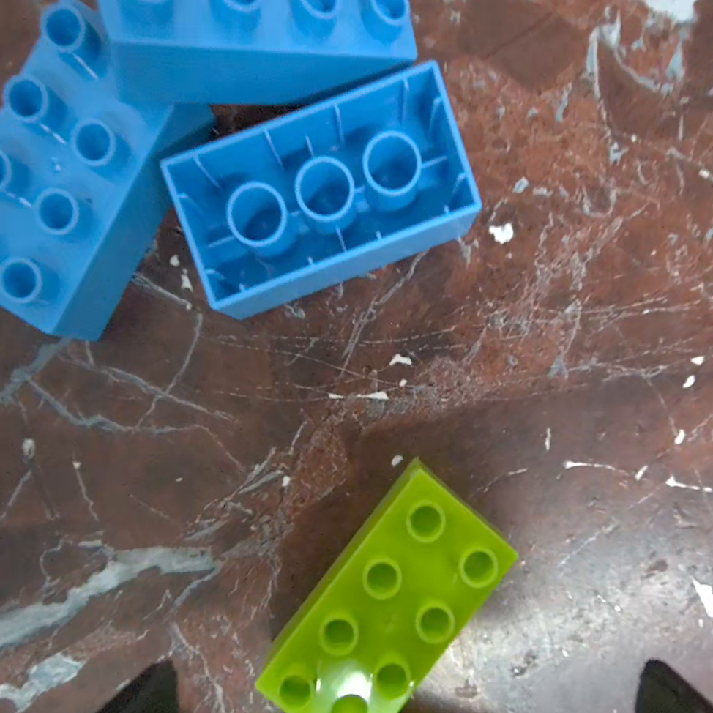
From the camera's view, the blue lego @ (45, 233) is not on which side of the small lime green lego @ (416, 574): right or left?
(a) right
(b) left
a
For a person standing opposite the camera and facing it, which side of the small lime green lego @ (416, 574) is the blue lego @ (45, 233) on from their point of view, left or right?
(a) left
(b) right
b
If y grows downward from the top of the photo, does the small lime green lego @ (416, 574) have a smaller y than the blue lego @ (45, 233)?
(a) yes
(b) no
b
